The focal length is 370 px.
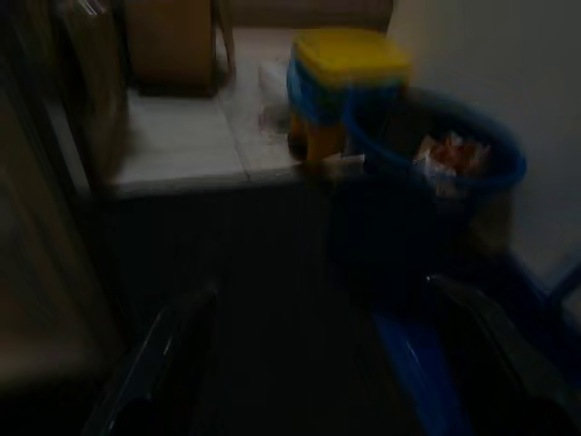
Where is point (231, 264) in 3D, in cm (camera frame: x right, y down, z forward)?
(-11.4, 9.5, 68.4)

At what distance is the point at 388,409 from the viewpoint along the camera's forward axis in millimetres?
522

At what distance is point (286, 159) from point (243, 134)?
5.96 inches

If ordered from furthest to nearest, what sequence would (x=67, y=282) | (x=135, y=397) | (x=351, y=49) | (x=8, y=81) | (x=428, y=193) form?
(x=351, y=49) > (x=428, y=193) > (x=67, y=282) > (x=8, y=81) > (x=135, y=397)

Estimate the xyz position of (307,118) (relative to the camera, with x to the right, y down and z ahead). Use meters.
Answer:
(0.036, -0.225, 0.867)

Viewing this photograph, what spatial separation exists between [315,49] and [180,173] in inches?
16.46

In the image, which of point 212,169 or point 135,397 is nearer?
point 135,397

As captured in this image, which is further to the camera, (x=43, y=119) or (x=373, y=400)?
(x=373, y=400)

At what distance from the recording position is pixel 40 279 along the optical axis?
292 mm

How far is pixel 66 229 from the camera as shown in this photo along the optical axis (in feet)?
0.95

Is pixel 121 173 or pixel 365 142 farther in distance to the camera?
pixel 121 173

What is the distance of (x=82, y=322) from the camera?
0.35 m

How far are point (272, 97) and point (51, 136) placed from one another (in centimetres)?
93.1

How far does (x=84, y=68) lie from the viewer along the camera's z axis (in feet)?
2.26

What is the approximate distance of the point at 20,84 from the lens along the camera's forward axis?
0.724ft

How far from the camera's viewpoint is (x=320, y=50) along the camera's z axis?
2.669ft

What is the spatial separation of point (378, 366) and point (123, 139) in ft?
2.59

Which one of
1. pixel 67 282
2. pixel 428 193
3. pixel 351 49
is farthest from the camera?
pixel 351 49

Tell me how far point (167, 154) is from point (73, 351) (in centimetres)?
61.1

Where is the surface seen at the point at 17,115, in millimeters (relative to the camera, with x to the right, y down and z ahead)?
(-168, -60, 223)

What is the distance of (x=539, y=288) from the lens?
0.60m

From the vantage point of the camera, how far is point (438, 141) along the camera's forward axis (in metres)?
0.66

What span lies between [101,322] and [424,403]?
17.80 inches
